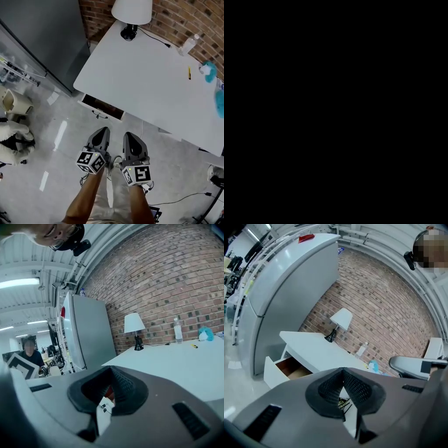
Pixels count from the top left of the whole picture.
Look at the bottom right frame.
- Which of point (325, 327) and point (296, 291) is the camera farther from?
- Point (325, 327)
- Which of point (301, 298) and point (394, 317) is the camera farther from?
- Point (394, 317)
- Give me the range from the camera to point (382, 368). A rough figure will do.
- 76cm
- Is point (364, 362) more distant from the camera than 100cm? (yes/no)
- No
